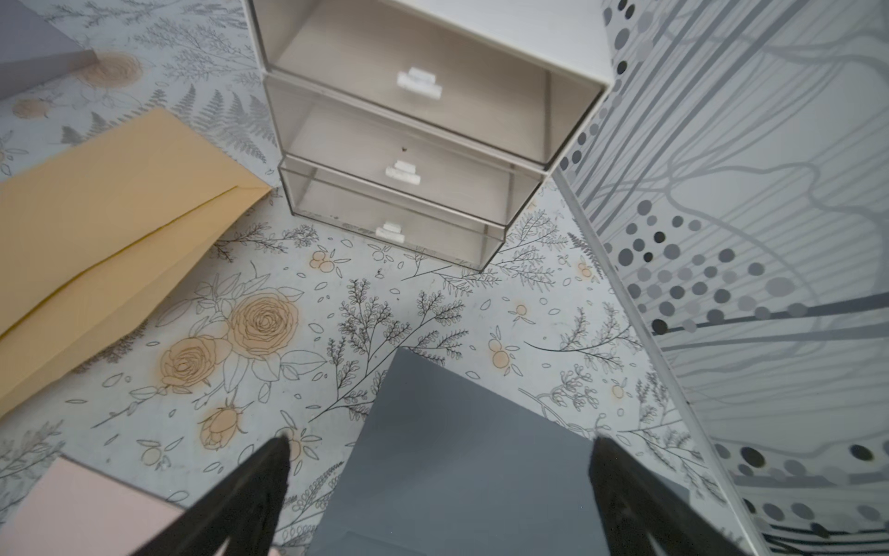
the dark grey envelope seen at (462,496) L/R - Right.
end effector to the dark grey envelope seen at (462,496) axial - 44 mm.
